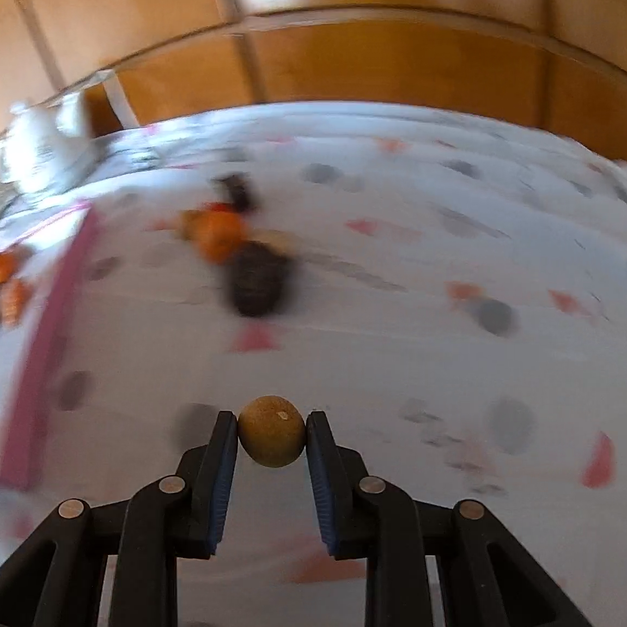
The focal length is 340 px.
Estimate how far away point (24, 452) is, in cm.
16.0
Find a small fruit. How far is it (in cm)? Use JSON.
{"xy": [271, 430], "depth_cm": 10.7}
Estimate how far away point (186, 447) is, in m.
0.162
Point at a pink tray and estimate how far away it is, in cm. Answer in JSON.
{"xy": [38, 349], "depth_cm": 19.9}
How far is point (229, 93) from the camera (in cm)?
38.7
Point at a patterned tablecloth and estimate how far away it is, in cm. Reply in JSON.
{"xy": [414, 333], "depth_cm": 17.7}
